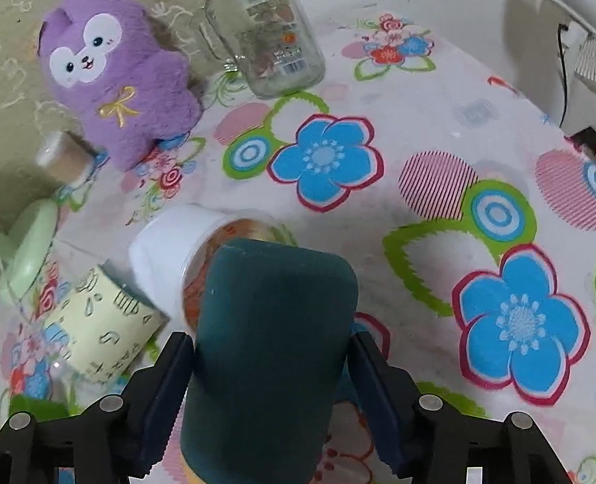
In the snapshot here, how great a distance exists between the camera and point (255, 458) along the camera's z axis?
9.3 cm

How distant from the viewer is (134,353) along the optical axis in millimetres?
187

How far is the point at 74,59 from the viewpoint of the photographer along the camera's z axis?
0.229 metres

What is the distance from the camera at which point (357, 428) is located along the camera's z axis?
0.467 ft

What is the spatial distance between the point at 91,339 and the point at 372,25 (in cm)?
40.4

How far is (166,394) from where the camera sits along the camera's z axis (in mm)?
79

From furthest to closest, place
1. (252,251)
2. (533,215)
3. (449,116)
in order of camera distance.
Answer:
1. (449,116)
2. (533,215)
3. (252,251)

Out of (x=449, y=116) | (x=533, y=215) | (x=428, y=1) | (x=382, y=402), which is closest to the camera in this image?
(x=382, y=402)

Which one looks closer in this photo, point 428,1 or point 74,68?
point 74,68

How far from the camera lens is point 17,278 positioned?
30.8 centimetres

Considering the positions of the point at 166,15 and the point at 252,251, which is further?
the point at 166,15

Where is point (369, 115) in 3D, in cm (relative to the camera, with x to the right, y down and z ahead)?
(5.7, -9.9, 24.0)

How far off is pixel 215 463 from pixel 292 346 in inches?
2.07

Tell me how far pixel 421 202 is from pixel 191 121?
0.245 m

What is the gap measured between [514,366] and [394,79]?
237 millimetres

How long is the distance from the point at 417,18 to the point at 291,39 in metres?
0.300

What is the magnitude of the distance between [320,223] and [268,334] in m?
0.120

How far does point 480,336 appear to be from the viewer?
14.3 cm

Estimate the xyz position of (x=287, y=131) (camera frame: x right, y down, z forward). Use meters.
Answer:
(-0.007, -0.092, 0.262)

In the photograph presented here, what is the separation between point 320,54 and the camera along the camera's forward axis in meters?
0.270

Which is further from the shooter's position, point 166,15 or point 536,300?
point 166,15

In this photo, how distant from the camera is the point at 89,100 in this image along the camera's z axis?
253 mm

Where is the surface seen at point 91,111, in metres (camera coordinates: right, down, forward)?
(-0.205, -0.136, 0.262)
